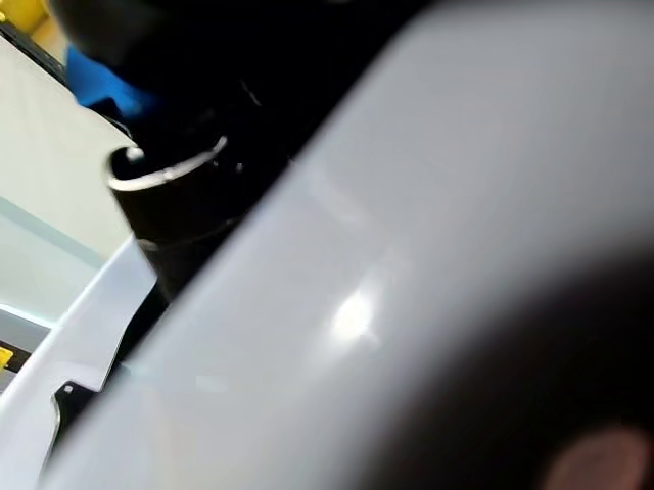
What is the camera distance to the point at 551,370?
65 mm

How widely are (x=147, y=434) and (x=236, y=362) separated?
0.027m

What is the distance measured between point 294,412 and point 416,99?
4.71 inches

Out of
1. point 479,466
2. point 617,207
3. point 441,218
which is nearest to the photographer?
point 479,466

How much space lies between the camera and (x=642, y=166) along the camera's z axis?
5.00 inches

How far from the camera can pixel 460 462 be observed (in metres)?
0.061

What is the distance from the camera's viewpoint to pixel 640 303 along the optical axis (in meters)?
0.093

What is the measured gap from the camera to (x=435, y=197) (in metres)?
0.077

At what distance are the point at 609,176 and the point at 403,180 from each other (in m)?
0.111

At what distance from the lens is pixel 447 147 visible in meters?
0.082

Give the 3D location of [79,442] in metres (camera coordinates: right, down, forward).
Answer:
(-0.063, 0.049, 0.078)

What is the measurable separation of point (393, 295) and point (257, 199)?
95 millimetres

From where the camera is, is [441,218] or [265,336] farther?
[441,218]

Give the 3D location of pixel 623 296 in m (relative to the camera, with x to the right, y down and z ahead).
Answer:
(0.112, 0.017, 0.116)

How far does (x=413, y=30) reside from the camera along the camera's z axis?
3.08 inches

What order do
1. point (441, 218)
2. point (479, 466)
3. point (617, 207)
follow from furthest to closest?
point (617, 207)
point (441, 218)
point (479, 466)

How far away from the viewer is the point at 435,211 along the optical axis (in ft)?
0.254

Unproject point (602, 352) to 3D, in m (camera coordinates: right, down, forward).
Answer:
(0.058, 0.021, 0.064)

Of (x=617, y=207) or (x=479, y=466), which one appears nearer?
(x=479, y=466)

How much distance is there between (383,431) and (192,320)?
6.3cm

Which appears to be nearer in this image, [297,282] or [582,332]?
[297,282]

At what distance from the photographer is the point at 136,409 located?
2.75 inches

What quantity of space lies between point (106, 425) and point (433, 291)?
0.404 feet
